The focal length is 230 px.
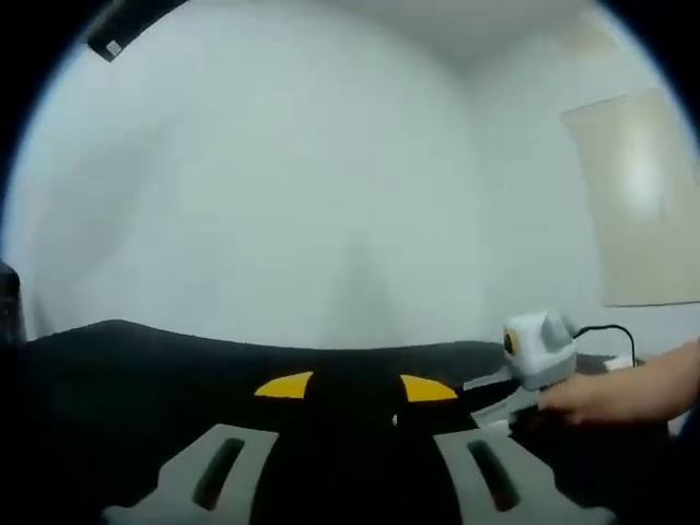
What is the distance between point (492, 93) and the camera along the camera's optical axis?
2.534ft

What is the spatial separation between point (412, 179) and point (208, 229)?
0.629m

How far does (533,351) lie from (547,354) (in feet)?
0.046

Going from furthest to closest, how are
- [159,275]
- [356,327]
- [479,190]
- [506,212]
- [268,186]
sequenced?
[479,190], [506,212], [356,327], [268,186], [159,275]

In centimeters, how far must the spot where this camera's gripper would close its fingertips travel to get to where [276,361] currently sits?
32.3

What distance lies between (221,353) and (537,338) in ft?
1.526

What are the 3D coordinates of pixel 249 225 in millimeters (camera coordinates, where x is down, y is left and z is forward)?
(-104, 254, 495)

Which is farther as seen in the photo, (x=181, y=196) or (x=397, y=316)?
(x=397, y=316)

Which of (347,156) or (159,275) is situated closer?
(159,275)

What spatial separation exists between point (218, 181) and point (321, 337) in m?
0.469

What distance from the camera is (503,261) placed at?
778 millimetres

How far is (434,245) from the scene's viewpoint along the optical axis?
74.5 cm

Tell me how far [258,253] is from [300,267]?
107 millimetres

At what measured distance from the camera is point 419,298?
0.707 m

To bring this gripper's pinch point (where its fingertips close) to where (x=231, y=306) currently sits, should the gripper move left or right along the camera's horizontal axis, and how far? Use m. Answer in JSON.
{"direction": "left", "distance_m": 0.287}

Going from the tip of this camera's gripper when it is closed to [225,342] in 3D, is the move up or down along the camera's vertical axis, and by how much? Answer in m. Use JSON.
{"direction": "down", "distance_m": 0.111}

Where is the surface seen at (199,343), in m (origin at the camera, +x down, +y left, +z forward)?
(0.150, 0.324, 0.375)

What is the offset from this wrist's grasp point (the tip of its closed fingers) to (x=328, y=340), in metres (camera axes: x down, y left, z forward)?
(0.129, 0.073, 0.445)

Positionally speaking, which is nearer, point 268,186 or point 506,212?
point 268,186

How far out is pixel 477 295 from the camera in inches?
33.27

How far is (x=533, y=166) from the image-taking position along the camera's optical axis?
0.649m

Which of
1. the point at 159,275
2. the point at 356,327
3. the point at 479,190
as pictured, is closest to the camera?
the point at 159,275

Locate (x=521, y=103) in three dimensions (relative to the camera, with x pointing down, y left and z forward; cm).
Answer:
(-75.8, -73.9, 63.8)

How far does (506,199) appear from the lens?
2.535ft

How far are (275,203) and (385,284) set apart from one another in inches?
14.53

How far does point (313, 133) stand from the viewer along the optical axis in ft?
1.877

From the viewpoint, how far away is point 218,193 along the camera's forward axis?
458mm
